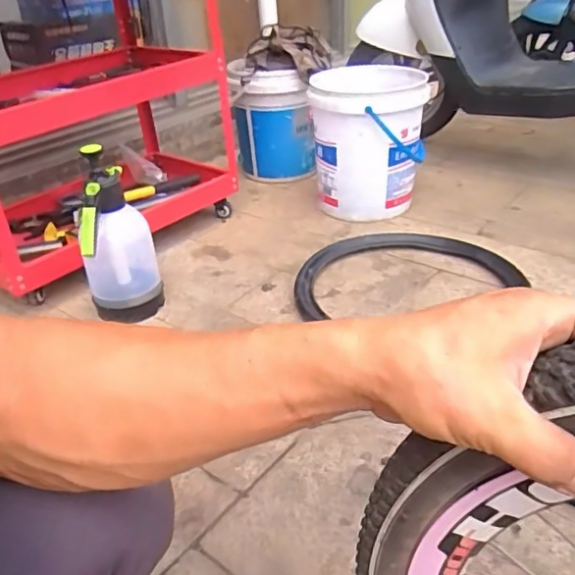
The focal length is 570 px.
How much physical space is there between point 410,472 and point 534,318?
10.9cm

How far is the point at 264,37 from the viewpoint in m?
1.50

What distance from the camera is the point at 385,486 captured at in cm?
32.2

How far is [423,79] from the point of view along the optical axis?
1362mm

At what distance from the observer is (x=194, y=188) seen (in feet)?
4.67

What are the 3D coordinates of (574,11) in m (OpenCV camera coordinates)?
(0.923, -0.888, 1.883)

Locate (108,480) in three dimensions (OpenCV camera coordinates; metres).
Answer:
(-0.091, 0.097, 0.282)

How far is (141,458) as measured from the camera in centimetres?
27.7

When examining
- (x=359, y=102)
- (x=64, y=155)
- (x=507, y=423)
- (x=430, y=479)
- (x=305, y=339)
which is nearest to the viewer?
(x=507, y=423)

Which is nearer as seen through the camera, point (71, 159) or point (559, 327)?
point (559, 327)

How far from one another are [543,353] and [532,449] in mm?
47

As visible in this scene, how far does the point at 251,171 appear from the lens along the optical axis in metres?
1.68

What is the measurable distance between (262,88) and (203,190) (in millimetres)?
334

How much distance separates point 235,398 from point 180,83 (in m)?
1.13

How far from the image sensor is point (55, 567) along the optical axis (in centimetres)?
30.6

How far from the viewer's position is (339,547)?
69.8 centimetres

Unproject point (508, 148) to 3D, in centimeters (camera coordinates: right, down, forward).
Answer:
(70.5, -44.2, 184.8)

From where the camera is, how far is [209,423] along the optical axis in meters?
0.27

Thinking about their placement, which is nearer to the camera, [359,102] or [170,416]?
[170,416]

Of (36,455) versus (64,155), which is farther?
(64,155)

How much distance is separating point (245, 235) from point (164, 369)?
1.17 meters

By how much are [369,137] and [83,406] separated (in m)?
1.15

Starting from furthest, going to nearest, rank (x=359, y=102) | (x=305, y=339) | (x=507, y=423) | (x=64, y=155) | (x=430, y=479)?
(x=64, y=155) > (x=359, y=102) > (x=430, y=479) > (x=305, y=339) > (x=507, y=423)
